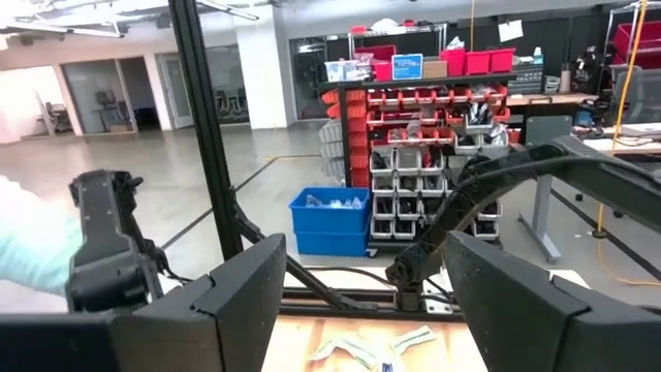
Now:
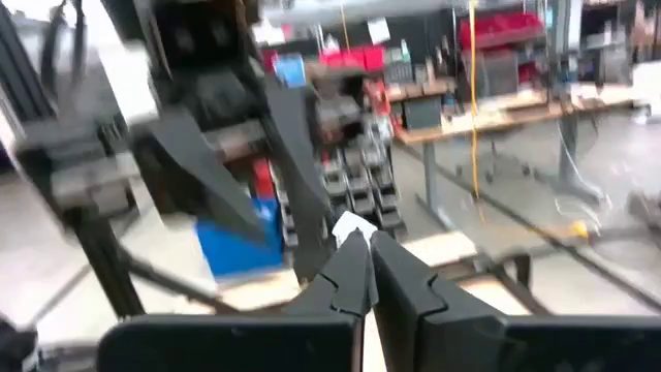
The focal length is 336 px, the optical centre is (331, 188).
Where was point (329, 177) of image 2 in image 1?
[428, 178]
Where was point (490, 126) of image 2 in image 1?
[636, 149]
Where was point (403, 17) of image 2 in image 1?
[543, 14]
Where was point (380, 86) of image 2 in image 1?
[502, 90]
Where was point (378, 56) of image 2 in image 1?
[507, 57]
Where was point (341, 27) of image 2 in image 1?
[467, 23]
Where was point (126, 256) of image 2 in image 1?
[240, 218]
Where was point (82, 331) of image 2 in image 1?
[188, 271]
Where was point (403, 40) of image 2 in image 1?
[538, 42]
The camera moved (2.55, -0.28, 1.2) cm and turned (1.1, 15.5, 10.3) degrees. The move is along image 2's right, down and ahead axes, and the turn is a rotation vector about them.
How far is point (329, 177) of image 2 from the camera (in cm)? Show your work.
Match in image 1: (428, 178)
Lens distortion: small
Corrected for the turn = (428, 178) rotated by (-1.1, -15.5, -10.3) degrees = (332, 176)
Parallax in x = 332 - 329 = 3 px, too small to triangulate
Estimated depth: about 228.5 cm
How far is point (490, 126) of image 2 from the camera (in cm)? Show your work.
Match in image 1: (636, 149)
Lens distortion: small
Corrected for the turn = (636, 149) rotated by (-1.1, -15.5, -10.3) degrees = (491, 124)
Parallax in y = 124 - 126 = -2 px, too small to triangulate
Estimated depth: about 221.0 cm
